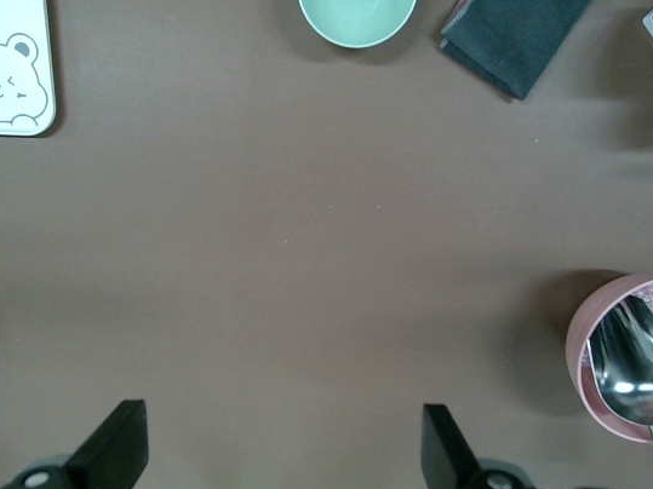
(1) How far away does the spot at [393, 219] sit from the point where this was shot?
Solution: 0.550 m.
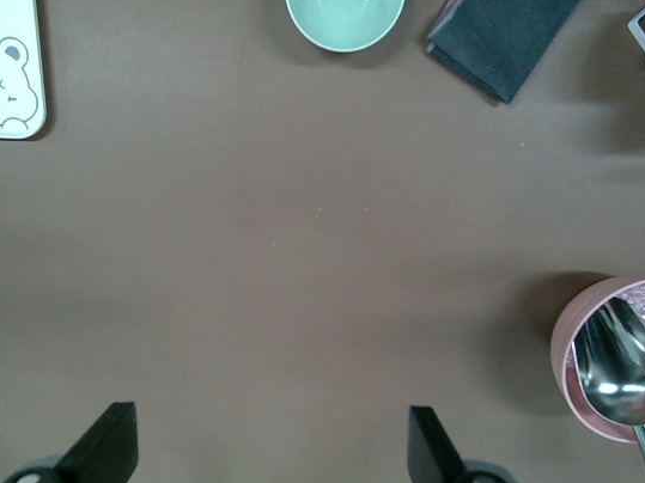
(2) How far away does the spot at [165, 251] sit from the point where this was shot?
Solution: 0.555 m.
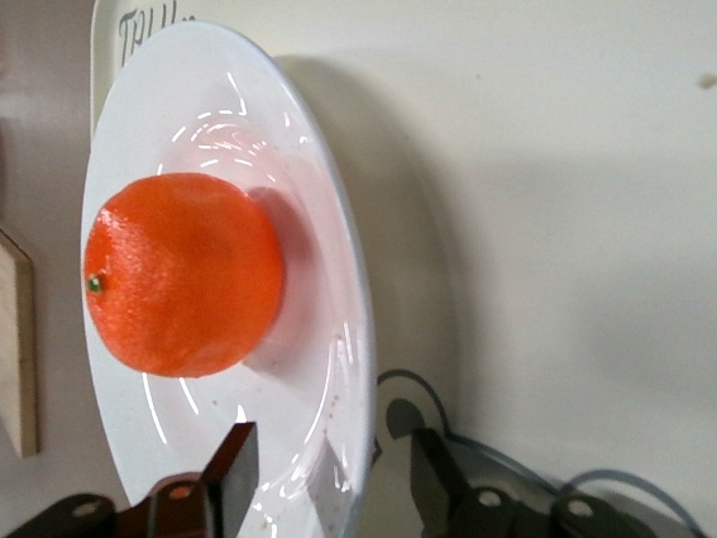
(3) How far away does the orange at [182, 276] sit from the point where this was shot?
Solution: 0.147 m.
